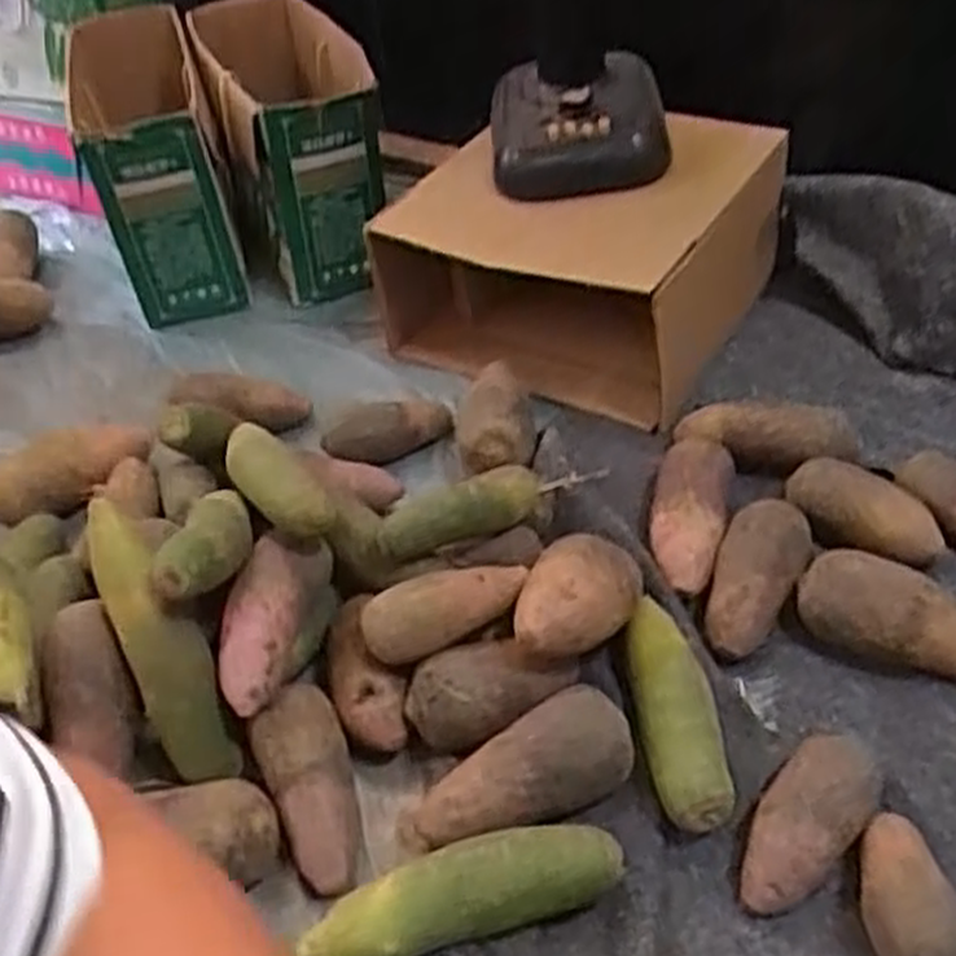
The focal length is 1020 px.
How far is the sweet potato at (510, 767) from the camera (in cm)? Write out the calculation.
Endpoints: (408, 852), (621, 710)
True size ≈ 18.1 cm
Apparent size = sqrt((621 - 408)^2 + (852 - 710)^2) = 256 px
Depth = focal length * true size / apparent size = 1020 * 18.1 / 256 = 72.1 cm
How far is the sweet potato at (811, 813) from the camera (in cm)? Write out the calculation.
Endpoints: (863, 742), (742, 903)
True size ≈ 13.7 cm
Apparent size = sqrt((863 - 742)^2 + (903 - 742)^2) = 201 px
Depth = focal length * true size / apparent size = 1020 * 13.7 / 201 = 69.5 cm
